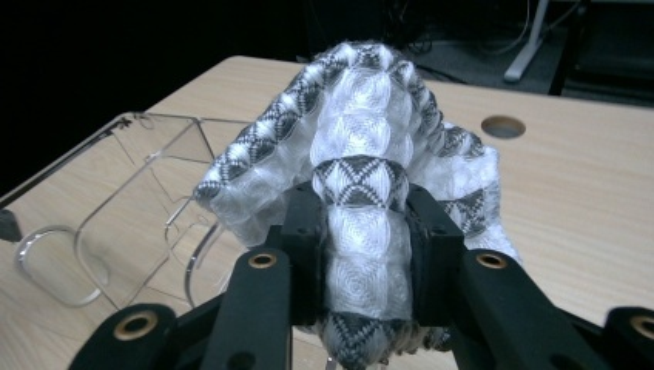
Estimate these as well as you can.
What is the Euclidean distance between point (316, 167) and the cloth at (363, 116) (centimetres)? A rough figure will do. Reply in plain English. Roughly 2 cm in a straight line.
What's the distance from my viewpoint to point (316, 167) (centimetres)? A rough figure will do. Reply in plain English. Somewhere near 9 cm.
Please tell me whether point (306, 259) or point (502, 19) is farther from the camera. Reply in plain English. Point (502, 19) is further away.
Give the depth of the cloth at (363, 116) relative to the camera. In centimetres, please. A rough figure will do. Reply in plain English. Estimated at 9 cm.
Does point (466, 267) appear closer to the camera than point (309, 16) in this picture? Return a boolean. true
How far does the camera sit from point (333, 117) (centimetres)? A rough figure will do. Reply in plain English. 9 cm or so.
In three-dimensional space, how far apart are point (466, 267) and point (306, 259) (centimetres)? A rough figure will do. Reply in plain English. About 3 cm.
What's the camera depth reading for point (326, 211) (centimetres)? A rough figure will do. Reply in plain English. It's about 9 cm away.
